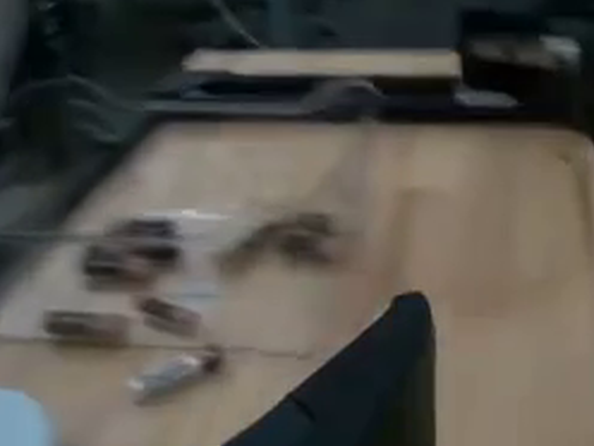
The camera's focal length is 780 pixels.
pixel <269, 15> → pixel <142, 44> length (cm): 58.1
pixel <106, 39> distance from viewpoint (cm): 343.8
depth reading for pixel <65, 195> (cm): 63.6
